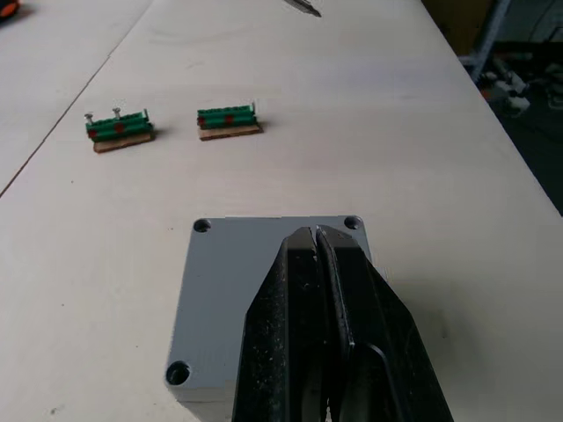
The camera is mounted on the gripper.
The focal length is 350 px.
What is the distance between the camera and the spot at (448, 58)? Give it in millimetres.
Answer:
About 366 mm.
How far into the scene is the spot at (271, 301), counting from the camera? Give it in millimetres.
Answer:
About 66 mm.
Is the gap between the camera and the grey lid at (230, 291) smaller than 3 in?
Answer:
No.
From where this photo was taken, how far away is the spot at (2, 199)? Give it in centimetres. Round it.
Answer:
About 24 cm.
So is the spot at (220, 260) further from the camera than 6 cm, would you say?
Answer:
Yes.
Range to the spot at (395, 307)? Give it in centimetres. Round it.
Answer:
About 7 cm.
